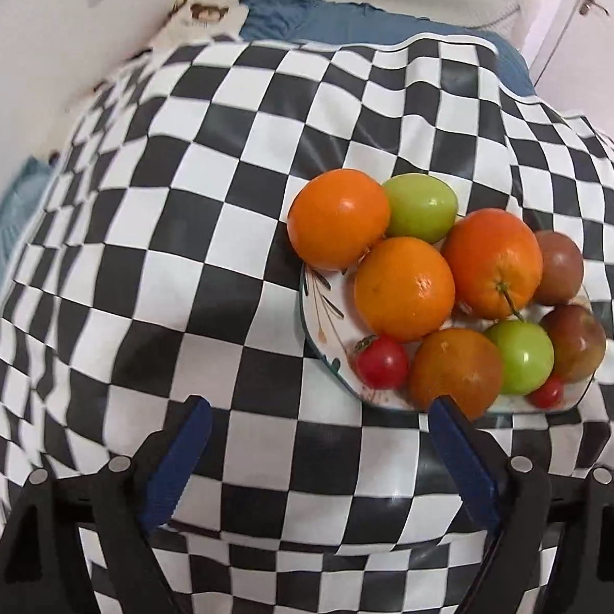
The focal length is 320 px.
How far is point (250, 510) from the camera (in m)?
0.15
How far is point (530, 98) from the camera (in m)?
0.26
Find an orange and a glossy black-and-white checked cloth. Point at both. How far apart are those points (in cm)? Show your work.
Orange: pixel (403, 289), depth ≈ 16.6 cm
Glossy black-and-white checked cloth: pixel (153, 285), depth ≈ 16.8 cm
Offset across the image ≈ 14.2 cm
Depth offset = 16.8 − 16.6 = 0.2 cm
Distance = √(offset across the image² + depth offset²) = √(14.2² + 0.2²) = 14.2 cm
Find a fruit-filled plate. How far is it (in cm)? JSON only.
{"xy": [334, 326], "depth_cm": 19.0}
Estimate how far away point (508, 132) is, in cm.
24.6
